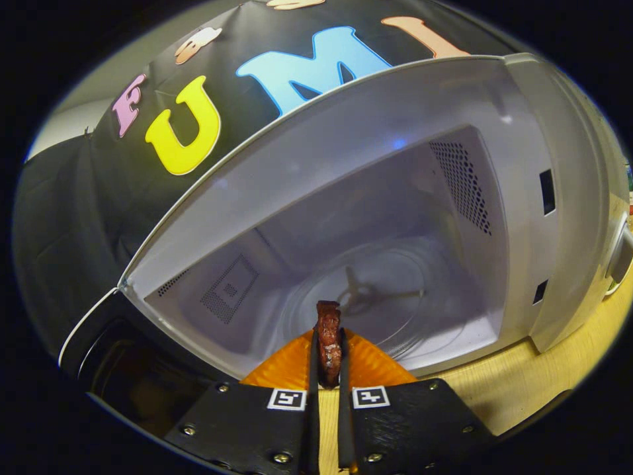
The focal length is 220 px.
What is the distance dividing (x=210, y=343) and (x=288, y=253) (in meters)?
0.232

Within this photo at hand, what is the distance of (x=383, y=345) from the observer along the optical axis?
0.172 metres

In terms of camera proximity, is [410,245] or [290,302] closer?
[410,245]

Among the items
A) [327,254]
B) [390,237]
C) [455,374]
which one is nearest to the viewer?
[455,374]

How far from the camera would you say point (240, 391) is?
0.186 ft

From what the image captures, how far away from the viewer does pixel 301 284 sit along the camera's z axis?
341 millimetres

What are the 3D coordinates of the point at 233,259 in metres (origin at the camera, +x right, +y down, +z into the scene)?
(-0.126, 0.036, 0.309)

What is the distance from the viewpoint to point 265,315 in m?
0.283

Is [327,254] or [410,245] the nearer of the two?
[410,245]

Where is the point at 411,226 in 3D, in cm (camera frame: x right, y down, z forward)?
(14.1, -2.0, 30.0)

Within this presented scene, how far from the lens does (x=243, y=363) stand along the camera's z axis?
0.194 meters

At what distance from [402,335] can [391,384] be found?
12.0cm

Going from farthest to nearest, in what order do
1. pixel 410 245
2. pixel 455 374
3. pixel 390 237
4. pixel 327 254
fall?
pixel 327 254
pixel 390 237
pixel 410 245
pixel 455 374

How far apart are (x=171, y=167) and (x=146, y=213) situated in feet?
0.736

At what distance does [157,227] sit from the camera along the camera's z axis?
0.101 m

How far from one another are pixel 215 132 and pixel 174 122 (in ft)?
0.619

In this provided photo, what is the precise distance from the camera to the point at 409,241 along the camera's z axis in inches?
11.11

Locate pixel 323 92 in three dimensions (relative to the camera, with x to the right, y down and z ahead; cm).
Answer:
(0.9, -39.4, 40.1)

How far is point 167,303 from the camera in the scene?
15.9 cm

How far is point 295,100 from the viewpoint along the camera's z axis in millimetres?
418

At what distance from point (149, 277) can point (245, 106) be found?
52.6cm

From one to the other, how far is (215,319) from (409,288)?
8.74 inches

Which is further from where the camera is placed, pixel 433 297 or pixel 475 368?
pixel 433 297
